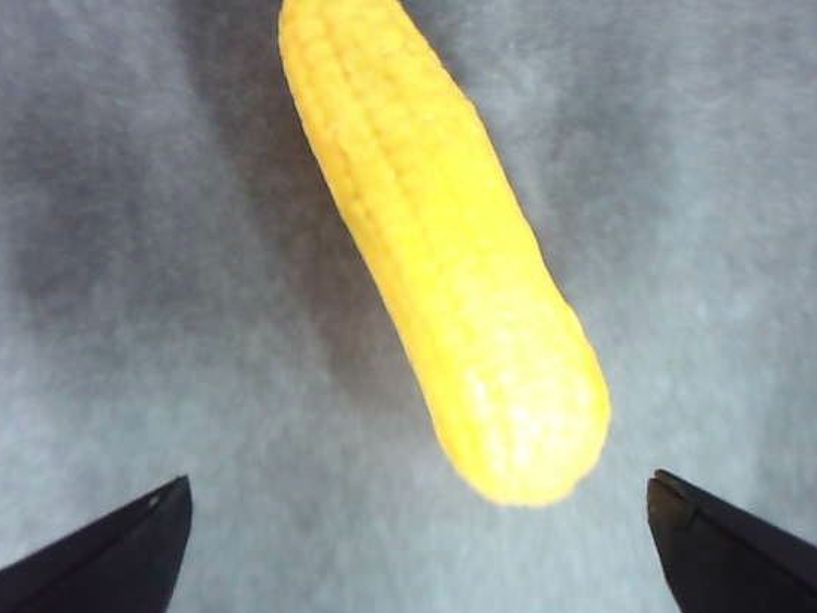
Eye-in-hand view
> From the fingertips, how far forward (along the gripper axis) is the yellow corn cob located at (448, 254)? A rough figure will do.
4 centimetres.
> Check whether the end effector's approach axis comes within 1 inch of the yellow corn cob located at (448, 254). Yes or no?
No.
